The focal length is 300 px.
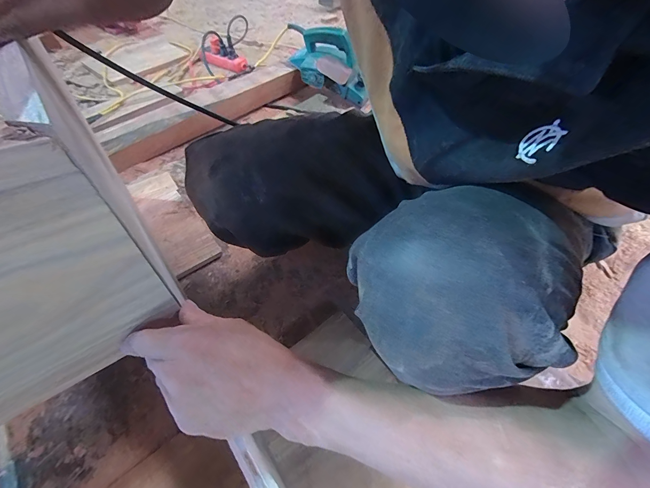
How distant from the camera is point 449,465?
0.185m

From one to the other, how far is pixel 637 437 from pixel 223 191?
340 mm

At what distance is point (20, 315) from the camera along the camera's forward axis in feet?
0.614

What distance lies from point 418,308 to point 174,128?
2.614ft

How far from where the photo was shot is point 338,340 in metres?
0.504

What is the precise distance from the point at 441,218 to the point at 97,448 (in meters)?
0.545

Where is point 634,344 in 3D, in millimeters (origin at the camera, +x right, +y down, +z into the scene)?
(160, 52, 154)

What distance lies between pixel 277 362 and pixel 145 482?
32.3 cm

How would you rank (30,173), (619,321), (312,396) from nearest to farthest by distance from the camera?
(30,173) < (619,321) < (312,396)

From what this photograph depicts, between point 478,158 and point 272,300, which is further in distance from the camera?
point 272,300

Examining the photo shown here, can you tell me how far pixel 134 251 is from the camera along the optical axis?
0.207m

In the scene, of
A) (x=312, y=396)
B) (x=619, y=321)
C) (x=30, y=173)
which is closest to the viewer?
(x=30, y=173)

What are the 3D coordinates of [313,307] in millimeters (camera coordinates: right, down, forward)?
(-21, 117, 549)

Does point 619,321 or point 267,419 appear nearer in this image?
point 619,321

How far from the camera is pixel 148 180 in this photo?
699mm

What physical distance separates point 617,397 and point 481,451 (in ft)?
0.261

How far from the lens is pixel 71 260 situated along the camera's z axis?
0.184 metres

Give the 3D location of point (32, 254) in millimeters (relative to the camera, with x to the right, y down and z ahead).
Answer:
(-164, 6, 167)

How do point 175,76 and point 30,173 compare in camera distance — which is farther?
point 175,76

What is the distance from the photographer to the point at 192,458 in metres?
0.402

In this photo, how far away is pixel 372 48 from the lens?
9.76 inches

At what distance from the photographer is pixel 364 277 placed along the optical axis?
187mm

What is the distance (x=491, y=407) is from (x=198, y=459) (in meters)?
0.393
